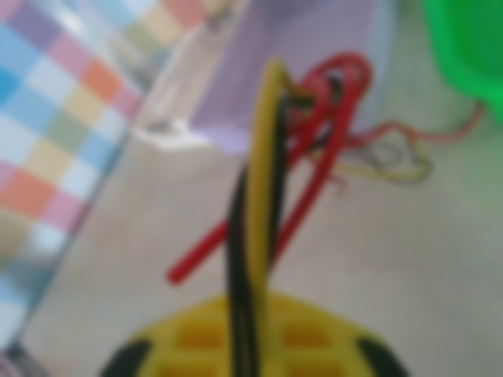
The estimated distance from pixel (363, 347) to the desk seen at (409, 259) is 9.4 inches.
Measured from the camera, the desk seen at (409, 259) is 10.5 inches away.
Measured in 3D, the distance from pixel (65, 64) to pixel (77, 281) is 20.8 inches.
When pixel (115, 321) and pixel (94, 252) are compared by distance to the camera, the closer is pixel (115, 321).
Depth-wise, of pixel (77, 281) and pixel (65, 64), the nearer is pixel (77, 281).
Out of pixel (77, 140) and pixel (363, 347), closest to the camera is pixel (363, 347).
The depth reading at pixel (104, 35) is 31.3 inches.
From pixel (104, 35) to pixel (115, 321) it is 27.8 inches.
